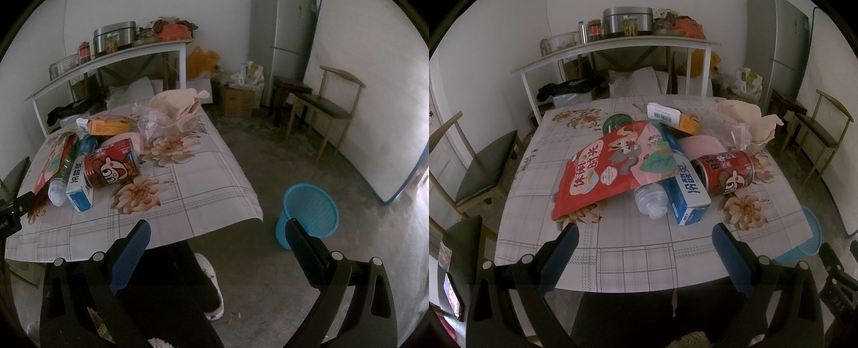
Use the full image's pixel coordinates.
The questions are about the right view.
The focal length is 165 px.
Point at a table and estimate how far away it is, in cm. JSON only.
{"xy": [616, 257], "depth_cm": 19.3}
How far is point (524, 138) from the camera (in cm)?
133.6
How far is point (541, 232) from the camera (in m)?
0.21
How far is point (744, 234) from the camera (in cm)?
20.1
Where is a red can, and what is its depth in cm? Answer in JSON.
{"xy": [726, 171], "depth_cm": 20.7}
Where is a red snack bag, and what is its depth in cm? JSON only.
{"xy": [601, 171], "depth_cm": 22.2}
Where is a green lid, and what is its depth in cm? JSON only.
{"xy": [616, 122], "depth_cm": 29.4}
